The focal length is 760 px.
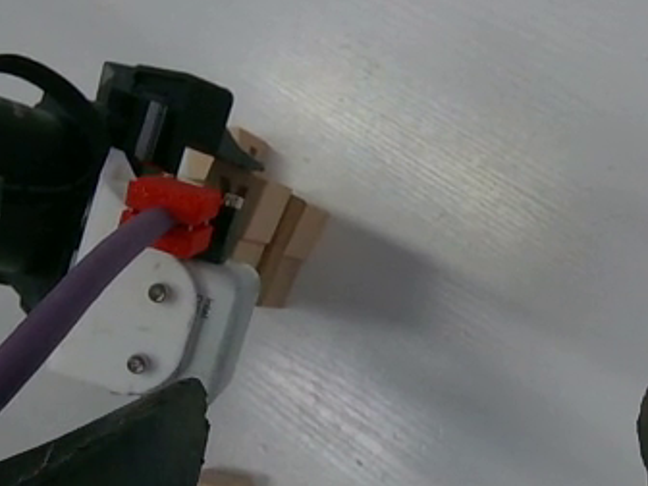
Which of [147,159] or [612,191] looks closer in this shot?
[147,159]

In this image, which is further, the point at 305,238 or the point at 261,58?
the point at 261,58

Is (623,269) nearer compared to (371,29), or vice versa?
(623,269)

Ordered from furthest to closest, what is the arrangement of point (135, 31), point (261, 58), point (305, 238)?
point (135, 31) → point (261, 58) → point (305, 238)

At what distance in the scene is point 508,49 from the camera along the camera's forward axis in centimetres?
39.8

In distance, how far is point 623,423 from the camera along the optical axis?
1.150 ft

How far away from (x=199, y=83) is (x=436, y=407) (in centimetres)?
21.3

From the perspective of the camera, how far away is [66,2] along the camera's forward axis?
51.3cm

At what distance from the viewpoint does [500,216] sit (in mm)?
388

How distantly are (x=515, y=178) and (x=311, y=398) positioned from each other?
16.2 cm

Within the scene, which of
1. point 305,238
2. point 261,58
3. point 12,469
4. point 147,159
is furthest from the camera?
point 261,58

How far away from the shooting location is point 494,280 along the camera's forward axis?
1.264ft

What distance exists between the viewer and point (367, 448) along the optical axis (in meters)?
0.40

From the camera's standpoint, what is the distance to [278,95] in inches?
17.61

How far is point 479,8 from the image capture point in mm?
407

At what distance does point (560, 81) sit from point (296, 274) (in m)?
0.18

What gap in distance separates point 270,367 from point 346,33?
0.19 meters

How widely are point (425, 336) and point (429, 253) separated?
0.04 m

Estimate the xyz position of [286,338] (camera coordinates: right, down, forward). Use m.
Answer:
(-0.020, 0.053, 0.427)

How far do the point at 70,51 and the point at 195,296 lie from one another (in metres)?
0.35

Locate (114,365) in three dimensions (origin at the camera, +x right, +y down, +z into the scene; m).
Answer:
(-0.054, 0.033, 0.209)

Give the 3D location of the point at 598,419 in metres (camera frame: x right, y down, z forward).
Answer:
(0.136, 0.087, 0.356)

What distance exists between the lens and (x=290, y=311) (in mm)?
428
